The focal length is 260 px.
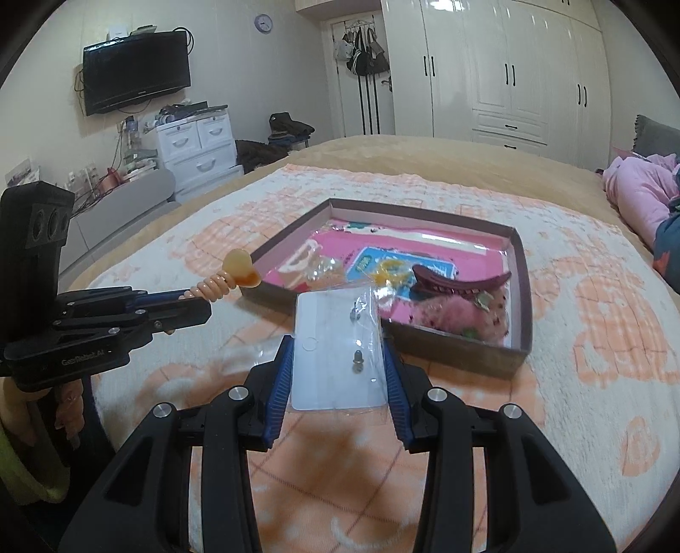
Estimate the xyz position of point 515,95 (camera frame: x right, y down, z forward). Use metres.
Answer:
(1.653, -1.713, 1.519)

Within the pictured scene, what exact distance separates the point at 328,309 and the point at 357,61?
345.0cm

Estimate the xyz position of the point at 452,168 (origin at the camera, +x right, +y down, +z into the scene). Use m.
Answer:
(0.363, -0.353, 0.714)

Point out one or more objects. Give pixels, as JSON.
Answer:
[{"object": "flat clear plastic packet", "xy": [337, 353]}]

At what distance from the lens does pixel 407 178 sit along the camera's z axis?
58.2 cm

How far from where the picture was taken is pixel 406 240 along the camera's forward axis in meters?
0.362

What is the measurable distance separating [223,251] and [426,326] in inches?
12.88

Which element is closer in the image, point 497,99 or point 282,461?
point 282,461

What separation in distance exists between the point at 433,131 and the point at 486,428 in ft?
9.024

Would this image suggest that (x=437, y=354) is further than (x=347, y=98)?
No

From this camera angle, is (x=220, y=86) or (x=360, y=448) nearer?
(x=360, y=448)

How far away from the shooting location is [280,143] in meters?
2.110

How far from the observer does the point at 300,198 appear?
0.545 metres

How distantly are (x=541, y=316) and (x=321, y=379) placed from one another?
0.821ft

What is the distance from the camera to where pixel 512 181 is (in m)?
0.617

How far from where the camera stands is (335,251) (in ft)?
1.161

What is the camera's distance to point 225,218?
1.625 ft

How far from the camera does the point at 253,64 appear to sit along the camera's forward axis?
1673 mm
